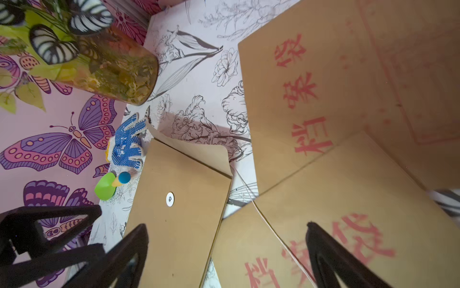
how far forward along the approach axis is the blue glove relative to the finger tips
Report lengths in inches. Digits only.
12.2
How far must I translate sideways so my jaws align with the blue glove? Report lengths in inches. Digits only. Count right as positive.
-10.5
